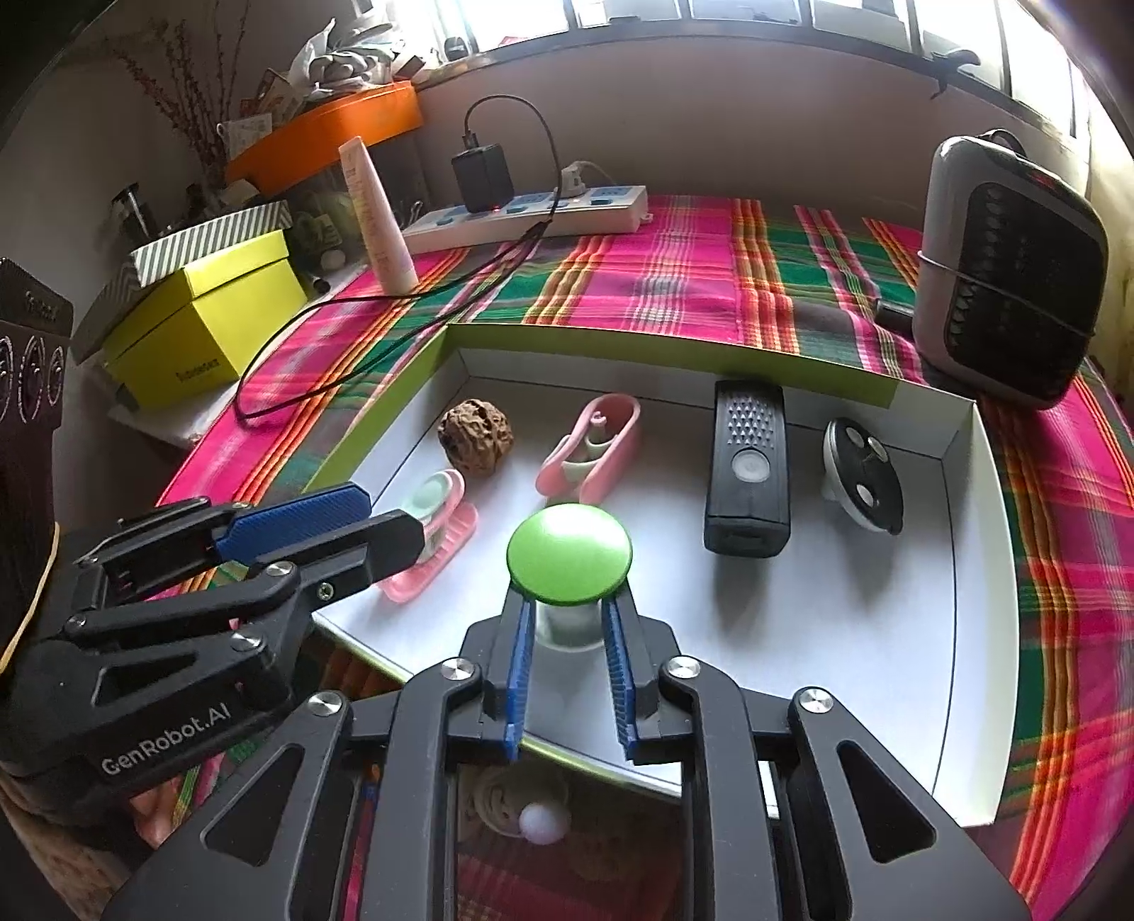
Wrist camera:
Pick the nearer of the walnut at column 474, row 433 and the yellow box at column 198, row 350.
the walnut
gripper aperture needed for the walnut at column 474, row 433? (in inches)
1 inch
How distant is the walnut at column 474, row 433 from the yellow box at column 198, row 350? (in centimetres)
37 centimetres
